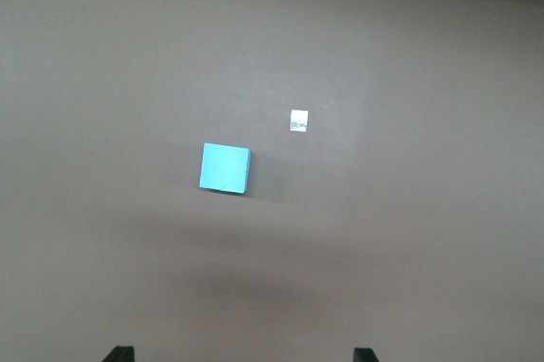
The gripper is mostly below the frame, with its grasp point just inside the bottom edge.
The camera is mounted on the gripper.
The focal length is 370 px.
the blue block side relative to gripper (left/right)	left
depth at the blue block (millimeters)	516
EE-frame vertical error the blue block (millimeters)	up: 89
